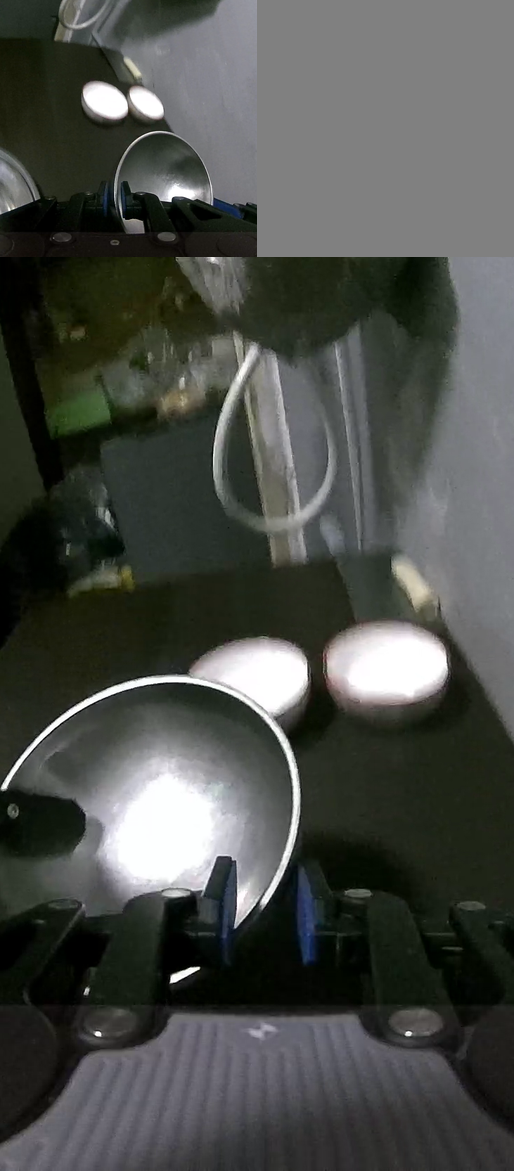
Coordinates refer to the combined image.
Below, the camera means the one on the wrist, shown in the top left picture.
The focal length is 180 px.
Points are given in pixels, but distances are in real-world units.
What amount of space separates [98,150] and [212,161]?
0.235m

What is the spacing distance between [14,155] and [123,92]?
286 millimetres

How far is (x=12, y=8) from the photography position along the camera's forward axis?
0.667m

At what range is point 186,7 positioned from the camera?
0.344m

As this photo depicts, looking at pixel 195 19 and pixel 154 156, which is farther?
pixel 195 19

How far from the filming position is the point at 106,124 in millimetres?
318

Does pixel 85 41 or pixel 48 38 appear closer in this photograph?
pixel 85 41

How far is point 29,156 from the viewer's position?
0.694 feet

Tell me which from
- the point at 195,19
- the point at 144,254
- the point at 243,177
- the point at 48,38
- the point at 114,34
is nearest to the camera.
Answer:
the point at 144,254

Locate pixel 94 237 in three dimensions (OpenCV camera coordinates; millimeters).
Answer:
(-12, 41, 57)

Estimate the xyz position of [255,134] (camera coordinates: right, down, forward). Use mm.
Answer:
(233, 6, 262)

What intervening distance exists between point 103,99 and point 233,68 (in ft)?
0.851

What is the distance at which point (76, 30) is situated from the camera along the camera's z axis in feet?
2.201

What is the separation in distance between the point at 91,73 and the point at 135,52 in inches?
7.12

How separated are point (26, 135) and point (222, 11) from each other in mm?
442

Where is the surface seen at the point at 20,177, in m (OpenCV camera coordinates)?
(-0.117, 0.052, 0.162)

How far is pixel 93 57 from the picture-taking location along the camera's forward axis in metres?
0.461

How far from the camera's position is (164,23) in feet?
1.332

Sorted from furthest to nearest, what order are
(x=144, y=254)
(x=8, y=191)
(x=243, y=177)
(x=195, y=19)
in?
(x=195, y=19)
(x=243, y=177)
(x=8, y=191)
(x=144, y=254)

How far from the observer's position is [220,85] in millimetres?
315

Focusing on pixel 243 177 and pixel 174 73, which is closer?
pixel 243 177

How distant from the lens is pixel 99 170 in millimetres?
254

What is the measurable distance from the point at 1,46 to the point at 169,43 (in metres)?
0.421
